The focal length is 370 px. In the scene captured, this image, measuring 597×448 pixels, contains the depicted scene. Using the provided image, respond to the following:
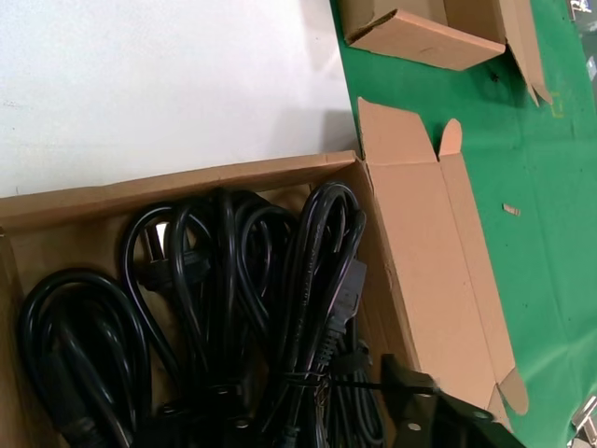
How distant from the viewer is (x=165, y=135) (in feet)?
0.682

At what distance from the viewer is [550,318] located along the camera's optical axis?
0.454 m

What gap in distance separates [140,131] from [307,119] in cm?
11.8

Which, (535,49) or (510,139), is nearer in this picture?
(510,139)

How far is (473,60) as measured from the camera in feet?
1.241

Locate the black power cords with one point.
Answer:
(234, 318)

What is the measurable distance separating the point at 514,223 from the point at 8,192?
47.5 centimetres

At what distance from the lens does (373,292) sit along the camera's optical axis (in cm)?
23.4

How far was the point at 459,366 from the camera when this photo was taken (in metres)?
0.302

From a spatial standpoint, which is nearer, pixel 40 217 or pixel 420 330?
pixel 40 217

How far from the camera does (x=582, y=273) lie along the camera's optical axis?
1.703 feet

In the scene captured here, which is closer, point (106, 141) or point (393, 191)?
point (106, 141)

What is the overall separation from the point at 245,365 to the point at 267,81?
0.184 meters

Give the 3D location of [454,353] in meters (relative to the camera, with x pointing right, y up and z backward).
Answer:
(0.127, -0.105, -0.300)

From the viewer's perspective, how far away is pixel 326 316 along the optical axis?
18.4 cm

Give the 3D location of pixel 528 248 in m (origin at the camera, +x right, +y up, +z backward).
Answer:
(0.282, -0.027, -0.448)

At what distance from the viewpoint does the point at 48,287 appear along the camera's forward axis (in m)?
0.157

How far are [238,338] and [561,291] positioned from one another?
47.7cm
